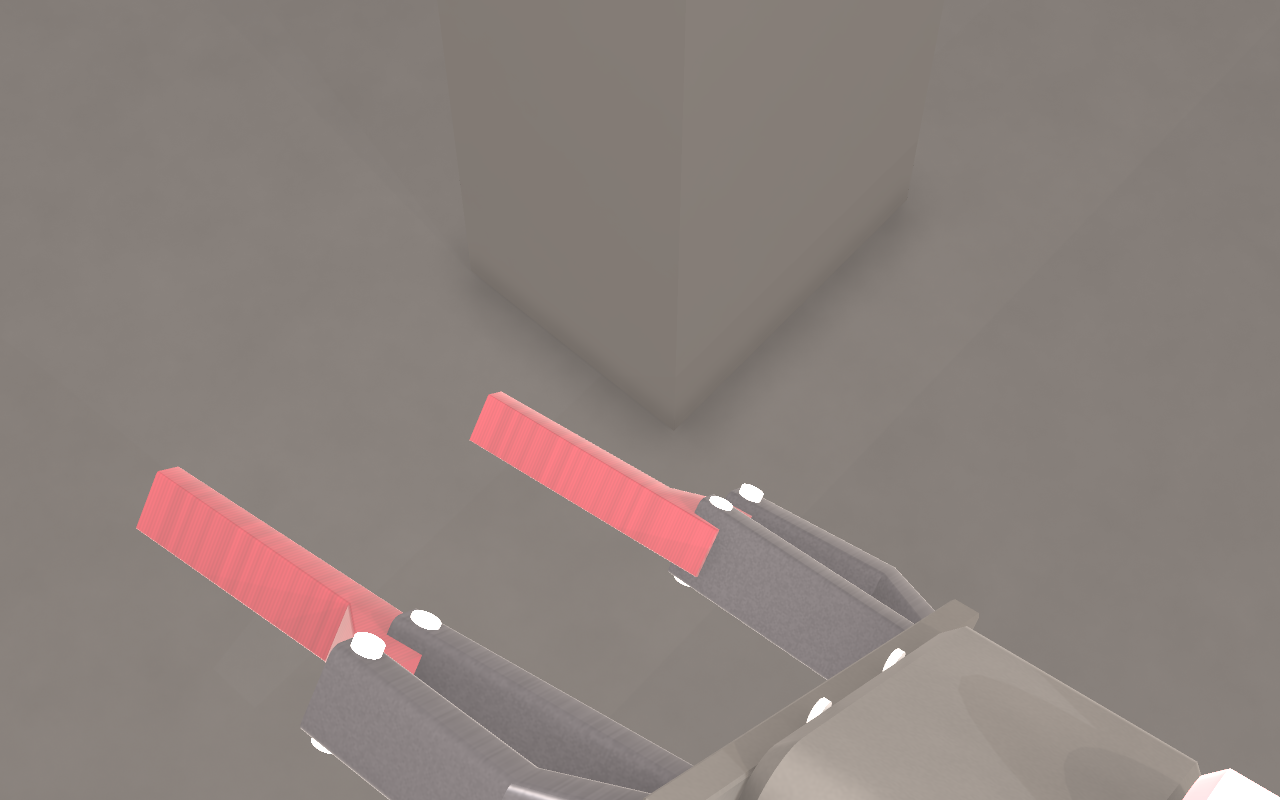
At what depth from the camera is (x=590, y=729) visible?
1.017 feet

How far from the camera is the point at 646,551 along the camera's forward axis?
5.083 feet

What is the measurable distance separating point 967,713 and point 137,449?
1.306 metres

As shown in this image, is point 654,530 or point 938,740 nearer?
point 938,740

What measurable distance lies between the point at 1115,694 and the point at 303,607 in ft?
4.071

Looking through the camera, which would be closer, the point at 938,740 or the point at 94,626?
the point at 938,740

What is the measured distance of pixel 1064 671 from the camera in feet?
4.944

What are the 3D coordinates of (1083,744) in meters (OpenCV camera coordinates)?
(0.070, 0.054, 0.354)

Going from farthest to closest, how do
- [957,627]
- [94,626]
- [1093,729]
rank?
1. [94,626]
2. [957,627]
3. [1093,729]

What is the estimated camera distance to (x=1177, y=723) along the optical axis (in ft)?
4.886

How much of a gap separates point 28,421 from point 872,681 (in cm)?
133.6

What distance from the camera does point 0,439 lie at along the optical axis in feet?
5.220

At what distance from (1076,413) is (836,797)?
52.24 inches

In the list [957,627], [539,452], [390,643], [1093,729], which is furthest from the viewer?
[539,452]

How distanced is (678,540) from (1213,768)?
1.144 meters

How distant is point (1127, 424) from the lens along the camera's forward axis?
1597mm

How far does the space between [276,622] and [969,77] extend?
147.5 cm

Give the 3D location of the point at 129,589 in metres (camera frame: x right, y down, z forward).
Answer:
(-0.349, 0.130, 1.536)

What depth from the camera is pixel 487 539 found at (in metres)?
1.554

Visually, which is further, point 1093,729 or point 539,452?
point 539,452

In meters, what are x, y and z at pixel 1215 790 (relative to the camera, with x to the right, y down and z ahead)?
(0.082, 0.056, 0.322)

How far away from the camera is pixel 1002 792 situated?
32.4 centimetres

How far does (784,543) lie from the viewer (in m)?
0.409
